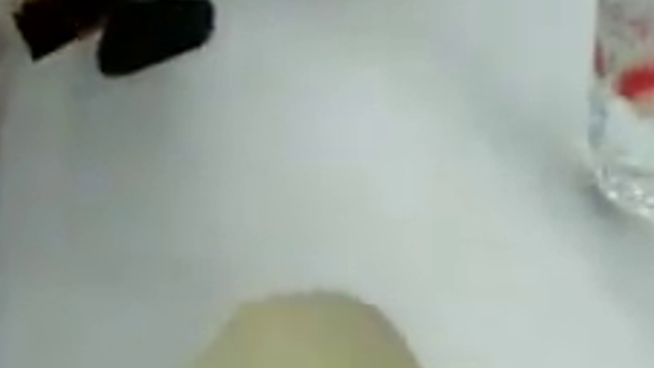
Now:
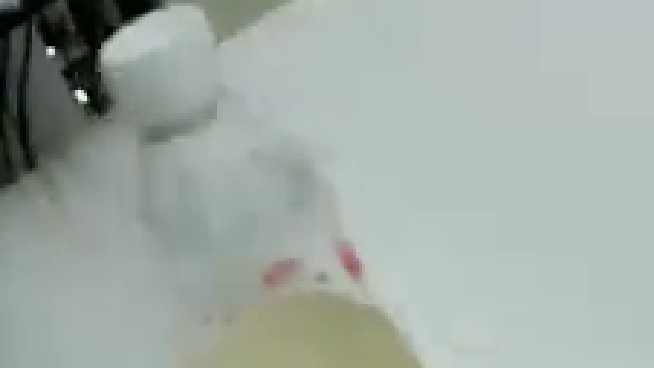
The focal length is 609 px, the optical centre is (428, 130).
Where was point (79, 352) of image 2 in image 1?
[349, 116]
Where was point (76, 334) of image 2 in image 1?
[344, 101]
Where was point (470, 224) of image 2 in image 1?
out of view
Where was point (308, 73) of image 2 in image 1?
out of view
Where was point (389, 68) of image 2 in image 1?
out of view
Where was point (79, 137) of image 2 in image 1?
out of view
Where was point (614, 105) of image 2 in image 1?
out of view
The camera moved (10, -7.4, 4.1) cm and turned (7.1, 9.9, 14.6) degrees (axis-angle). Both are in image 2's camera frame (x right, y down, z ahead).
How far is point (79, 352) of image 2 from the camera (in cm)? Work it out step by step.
In image 1: (349, 116)
Lens distortion: too large to triangulate
Estimated depth ~ 28.8 cm
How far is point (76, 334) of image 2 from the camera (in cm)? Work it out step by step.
In image 1: (344, 101)
Lens distortion: too large to triangulate
Estimated depth ~ 30.0 cm
